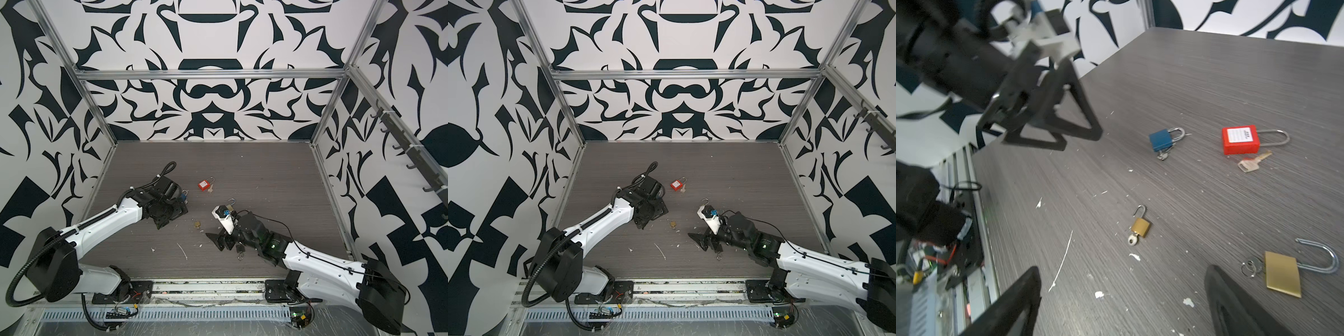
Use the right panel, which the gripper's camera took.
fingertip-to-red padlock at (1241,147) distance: 271 millimeters.
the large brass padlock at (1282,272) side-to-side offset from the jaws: Right by 162 millimeters.
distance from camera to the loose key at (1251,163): 282 millimeters.
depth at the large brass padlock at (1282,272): 195 millimeters.
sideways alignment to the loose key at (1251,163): Right by 187 millimeters.
